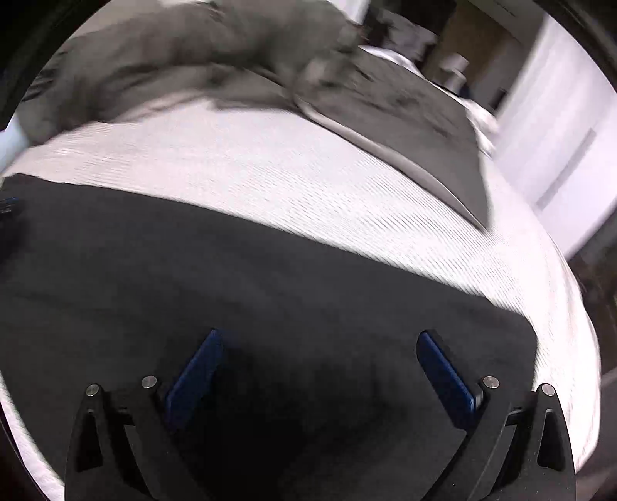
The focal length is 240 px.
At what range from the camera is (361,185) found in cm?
28.0

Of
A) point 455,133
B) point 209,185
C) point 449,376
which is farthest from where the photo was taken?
point 455,133

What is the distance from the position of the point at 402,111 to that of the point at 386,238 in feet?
1.274

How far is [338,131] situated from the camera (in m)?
0.354

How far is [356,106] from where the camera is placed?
1.207ft

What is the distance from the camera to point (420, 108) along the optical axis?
46.6 cm

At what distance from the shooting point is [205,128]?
29.5 cm

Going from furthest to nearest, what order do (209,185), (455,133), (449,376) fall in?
(455,133) > (209,185) > (449,376)

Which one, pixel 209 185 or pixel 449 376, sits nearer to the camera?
pixel 449 376

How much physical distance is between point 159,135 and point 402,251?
0.387 m

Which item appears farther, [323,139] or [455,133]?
[455,133]

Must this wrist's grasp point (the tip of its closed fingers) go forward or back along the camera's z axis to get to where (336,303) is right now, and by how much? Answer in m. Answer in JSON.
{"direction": "forward", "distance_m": 0.031}

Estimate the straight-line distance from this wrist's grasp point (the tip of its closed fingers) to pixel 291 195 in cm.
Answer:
15.8

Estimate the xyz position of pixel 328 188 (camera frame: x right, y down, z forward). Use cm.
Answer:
(1.5, -8.4, 26.2)

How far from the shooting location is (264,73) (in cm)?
36.6

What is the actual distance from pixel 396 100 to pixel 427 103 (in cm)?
12.9

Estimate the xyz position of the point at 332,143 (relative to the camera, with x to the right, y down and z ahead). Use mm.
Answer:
(26, -185, 334)

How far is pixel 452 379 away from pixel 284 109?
47.3cm

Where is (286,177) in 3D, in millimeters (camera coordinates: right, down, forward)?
(-34, -98, 259)

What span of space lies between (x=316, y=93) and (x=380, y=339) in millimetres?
437

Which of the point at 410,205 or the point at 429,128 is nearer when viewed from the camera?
the point at 410,205

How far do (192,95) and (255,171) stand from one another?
0.324 m

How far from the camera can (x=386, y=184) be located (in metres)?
0.297

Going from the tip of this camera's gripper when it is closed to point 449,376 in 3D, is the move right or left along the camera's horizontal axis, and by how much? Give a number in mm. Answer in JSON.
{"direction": "right", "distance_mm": 52}

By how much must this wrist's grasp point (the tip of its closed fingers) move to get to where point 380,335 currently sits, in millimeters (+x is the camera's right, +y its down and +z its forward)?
(42, 13, 21)

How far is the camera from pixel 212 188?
0.224 metres

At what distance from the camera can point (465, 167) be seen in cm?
37.7
